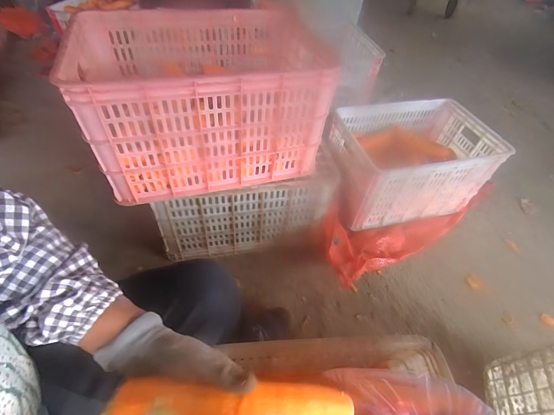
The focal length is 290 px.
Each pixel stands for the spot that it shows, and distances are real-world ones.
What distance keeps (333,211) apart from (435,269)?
40.4 cm

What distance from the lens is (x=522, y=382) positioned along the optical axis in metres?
0.604

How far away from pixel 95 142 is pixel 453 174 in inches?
36.43

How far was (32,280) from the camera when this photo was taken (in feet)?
0.899

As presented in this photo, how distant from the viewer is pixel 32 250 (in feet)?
0.911

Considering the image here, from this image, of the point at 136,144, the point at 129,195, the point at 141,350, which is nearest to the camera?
the point at 141,350

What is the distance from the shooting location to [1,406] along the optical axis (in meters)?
0.216

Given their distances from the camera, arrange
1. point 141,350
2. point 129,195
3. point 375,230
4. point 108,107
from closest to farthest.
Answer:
point 141,350 < point 108,107 < point 129,195 < point 375,230

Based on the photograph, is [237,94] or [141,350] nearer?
[141,350]

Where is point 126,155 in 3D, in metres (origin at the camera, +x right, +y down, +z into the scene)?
(-0.284, -0.098, 0.538)

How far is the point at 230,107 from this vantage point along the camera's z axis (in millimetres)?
528

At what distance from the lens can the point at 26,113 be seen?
1.243 metres

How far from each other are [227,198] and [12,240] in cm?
47.3

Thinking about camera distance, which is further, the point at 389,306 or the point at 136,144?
the point at 389,306

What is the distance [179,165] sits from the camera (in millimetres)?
589

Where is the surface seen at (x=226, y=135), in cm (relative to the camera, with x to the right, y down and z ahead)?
(-10.1, -14.3, 56.9)

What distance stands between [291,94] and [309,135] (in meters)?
0.113

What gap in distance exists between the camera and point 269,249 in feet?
2.823

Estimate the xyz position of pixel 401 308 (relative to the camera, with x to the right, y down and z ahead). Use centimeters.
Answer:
(36.3, 29.5, 83.3)

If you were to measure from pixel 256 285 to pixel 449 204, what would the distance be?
70.8 centimetres

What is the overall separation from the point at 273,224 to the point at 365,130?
1.766 ft

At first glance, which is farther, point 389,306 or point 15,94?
point 15,94

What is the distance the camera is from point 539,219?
1.089 metres
